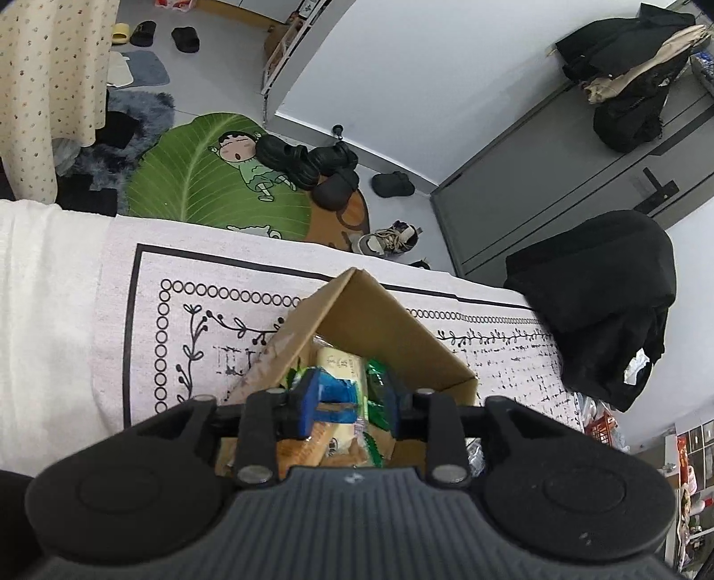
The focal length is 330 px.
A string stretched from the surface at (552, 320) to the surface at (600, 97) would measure 93 cm.
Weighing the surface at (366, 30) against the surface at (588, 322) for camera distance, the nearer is the surface at (588, 322).
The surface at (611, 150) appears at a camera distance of 88 cm.
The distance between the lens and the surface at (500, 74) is 101 cm.
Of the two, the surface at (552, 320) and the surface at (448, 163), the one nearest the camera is the surface at (552, 320).
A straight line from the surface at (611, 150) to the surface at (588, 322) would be 88 cm long.
